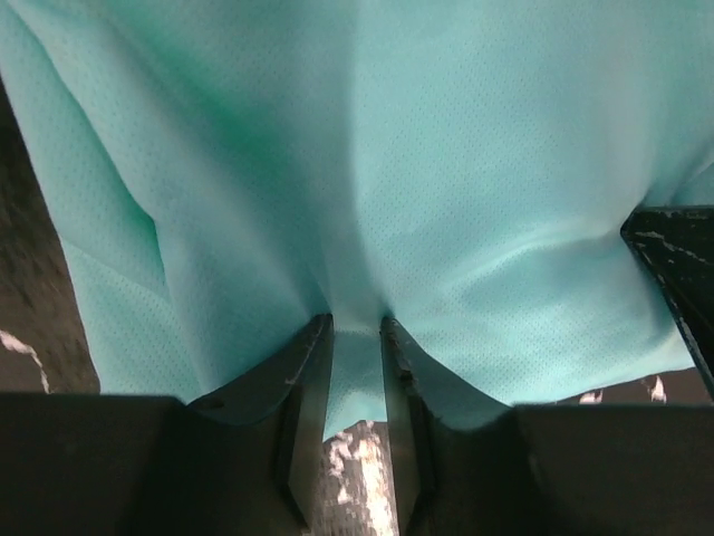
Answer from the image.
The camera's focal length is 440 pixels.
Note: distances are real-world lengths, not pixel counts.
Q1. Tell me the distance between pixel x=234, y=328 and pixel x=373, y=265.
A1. approximately 2 in

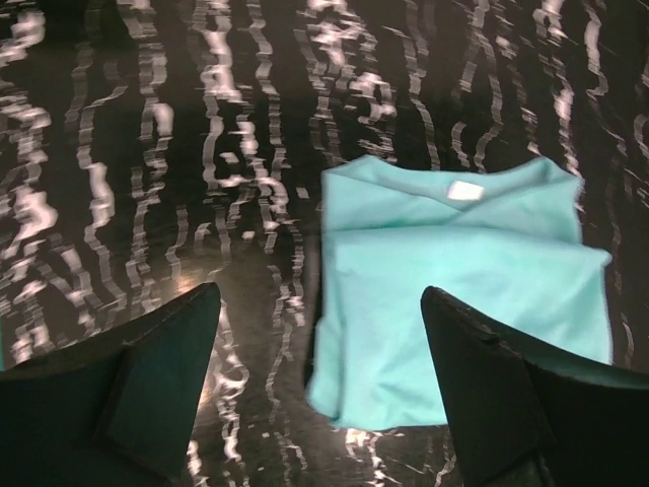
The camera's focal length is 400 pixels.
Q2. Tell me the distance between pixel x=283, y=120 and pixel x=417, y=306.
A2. approximately 8 in

